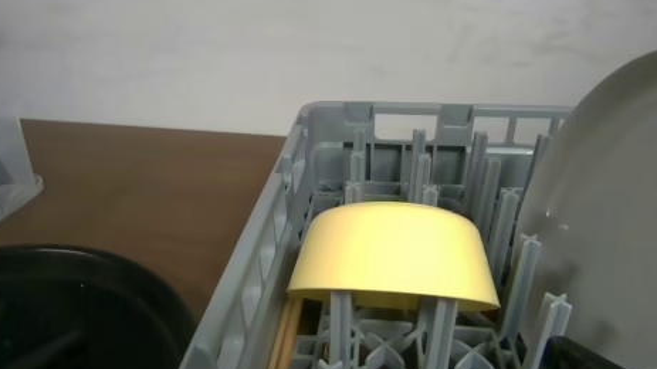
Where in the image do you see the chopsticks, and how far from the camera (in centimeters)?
(278, 362), 28.1 centimeters

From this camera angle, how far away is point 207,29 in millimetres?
606

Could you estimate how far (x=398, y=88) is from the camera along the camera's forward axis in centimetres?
59.4

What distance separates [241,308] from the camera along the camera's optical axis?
230 mm

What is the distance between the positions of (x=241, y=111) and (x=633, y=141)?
488mm

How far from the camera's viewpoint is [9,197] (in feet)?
1.551

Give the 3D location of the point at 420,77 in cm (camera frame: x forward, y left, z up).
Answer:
(58.2, -11.5, 13.4)

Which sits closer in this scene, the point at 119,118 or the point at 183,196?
the point at 183,196

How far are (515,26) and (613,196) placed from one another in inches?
12.44

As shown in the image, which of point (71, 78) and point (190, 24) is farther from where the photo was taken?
point (71, 78)

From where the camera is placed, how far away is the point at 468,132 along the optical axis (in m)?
0.462

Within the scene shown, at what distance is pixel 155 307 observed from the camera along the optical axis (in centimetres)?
34.4

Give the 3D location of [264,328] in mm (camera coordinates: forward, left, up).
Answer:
(272, 38, -86)

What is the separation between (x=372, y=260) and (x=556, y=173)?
181 mm

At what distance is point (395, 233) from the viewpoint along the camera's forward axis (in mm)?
232

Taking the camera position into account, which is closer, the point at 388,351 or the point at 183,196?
the point at 388,351

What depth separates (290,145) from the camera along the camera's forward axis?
0.375m

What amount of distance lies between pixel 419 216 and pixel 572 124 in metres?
0.155
